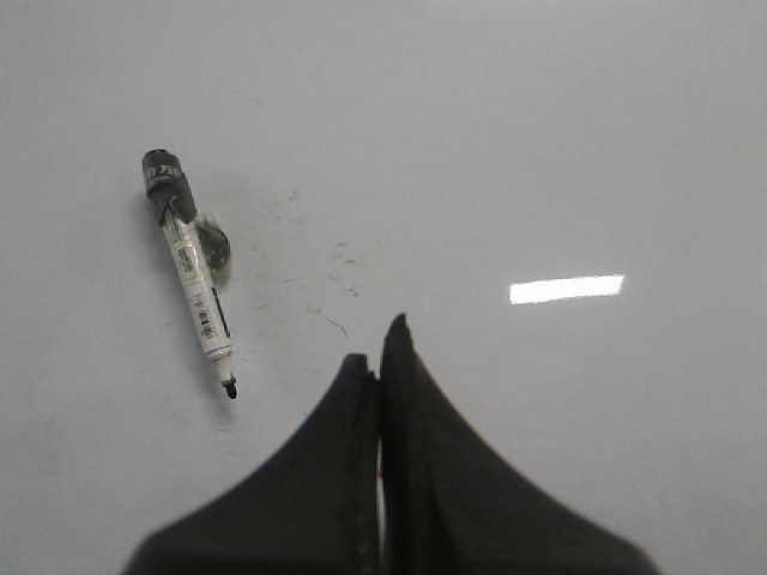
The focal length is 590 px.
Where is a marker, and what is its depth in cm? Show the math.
Position in the image: (169, 192)
Opposite edges: (153, 150), (234, 381)
Size in pixels = sqrt((234 - 153)^2 + (381 - 150)^2) = 245 px
Actual size ≈ 13.1 cm
Distance = focal length * actual size / size in pixels = 590 * 13.1 / 245 = 31.5 cm
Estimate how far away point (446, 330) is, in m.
0.329
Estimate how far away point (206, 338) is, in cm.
30.5
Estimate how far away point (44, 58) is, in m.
0.349
